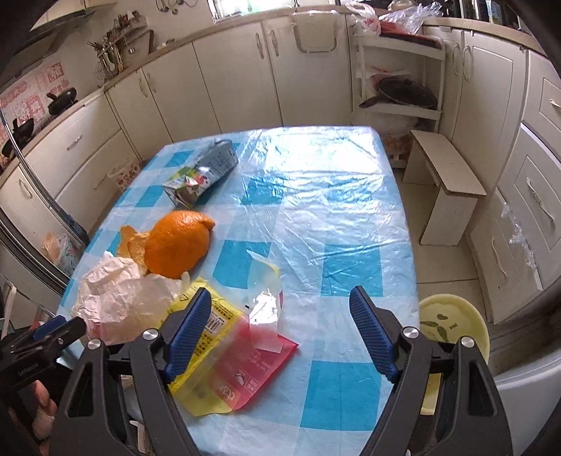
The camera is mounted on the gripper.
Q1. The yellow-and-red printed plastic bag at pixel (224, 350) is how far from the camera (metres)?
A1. 0.140 m

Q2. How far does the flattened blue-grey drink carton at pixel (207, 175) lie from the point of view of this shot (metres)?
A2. 0.284 m

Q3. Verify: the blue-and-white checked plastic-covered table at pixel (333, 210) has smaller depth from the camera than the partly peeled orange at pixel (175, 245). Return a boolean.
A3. false

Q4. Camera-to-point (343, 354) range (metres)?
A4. 0.140 m

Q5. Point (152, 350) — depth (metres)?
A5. 0.062 m

